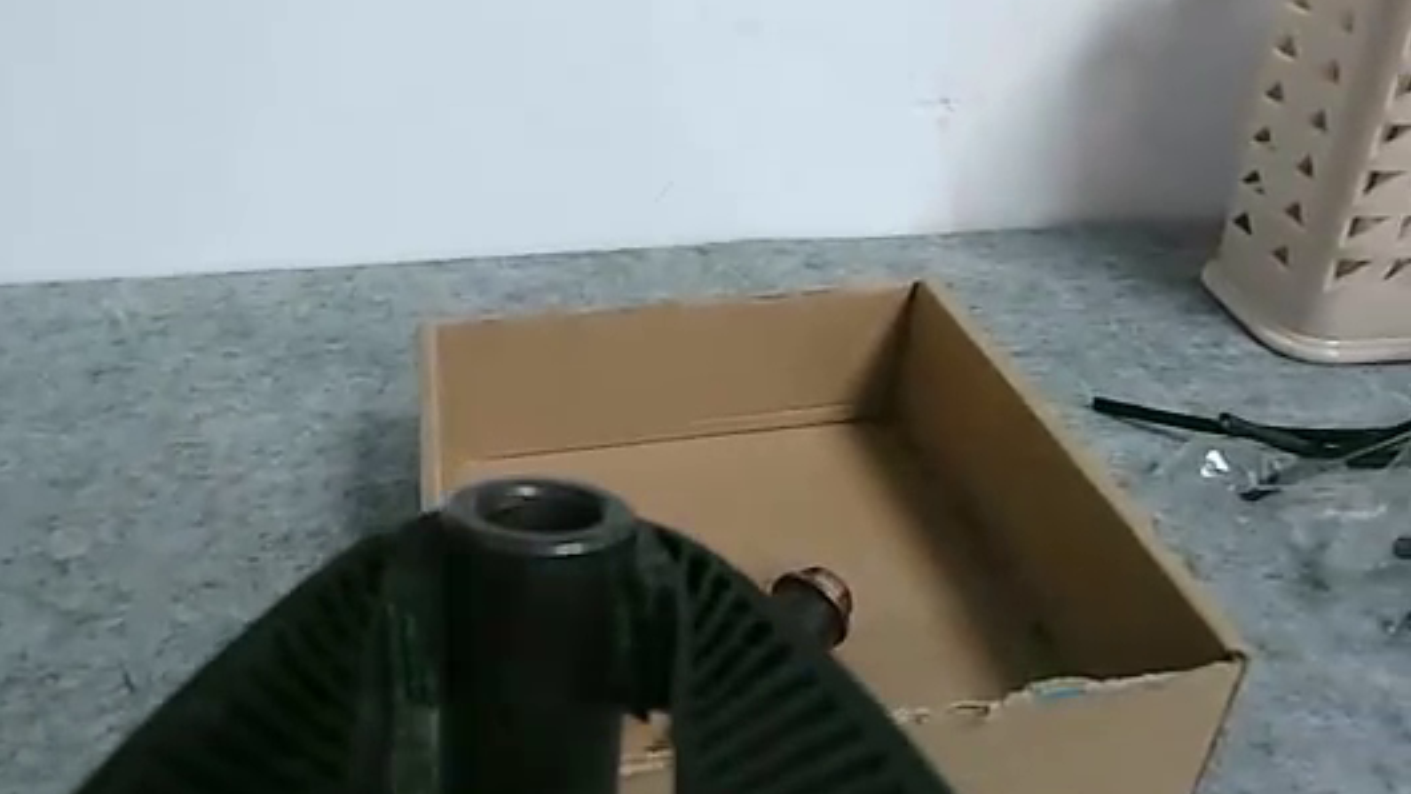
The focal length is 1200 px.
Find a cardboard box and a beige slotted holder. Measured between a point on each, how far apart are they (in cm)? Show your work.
Cardboard box: pixel (847, 432), depth ≈ 37.4 cm
Beige slotted holder: pixel (1316, 267), depth ≈ 41.6 cm
Offset in the image plane ≈ 17.8 cm
Depth offset = 41.6 − 37.4 = 4.2 cm
Distance = √(offset in the image plane² + depth offset²) = √(17.8² + 4.2²) = 18.3 cm
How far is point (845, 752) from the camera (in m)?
0.093
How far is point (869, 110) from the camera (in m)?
0.466
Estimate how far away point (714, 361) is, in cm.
34.9
